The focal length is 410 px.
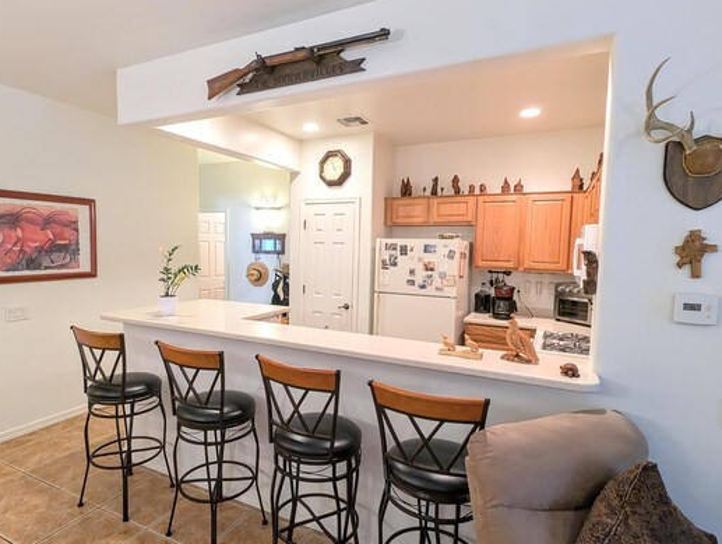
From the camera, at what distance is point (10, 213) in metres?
3.09

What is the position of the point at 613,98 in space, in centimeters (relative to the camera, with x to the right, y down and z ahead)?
(99, -68, 168)

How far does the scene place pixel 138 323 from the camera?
2.74 meters

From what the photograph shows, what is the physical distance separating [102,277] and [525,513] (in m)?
3.97

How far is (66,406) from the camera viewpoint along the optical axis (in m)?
3.59

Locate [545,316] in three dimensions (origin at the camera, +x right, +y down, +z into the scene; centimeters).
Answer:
(193, 47, 444)

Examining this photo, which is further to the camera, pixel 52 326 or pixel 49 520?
pixel 52 326

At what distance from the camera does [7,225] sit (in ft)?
10.1

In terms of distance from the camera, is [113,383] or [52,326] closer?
[113,383]

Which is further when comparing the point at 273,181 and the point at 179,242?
the point at 273,181

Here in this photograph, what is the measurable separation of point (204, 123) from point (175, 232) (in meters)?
1.67

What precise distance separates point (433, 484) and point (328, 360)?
0.86 m

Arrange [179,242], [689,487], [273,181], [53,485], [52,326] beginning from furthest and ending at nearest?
[273,181] → [179,242] → [52,326] → [53,485] → [689,487]

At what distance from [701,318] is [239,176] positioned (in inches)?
235

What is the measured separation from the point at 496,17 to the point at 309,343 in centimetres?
175

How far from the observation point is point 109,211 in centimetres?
382

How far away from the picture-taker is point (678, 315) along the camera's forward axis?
1.62m

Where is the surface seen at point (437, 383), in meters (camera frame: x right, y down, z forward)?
(0.36, 0.54, 1.98)

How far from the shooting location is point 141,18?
7.09 feet

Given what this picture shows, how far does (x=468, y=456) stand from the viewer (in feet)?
4.49

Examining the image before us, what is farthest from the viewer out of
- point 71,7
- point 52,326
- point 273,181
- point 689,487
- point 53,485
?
point 273,181

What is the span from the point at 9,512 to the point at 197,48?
9.90 feet

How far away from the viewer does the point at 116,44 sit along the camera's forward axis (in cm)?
243
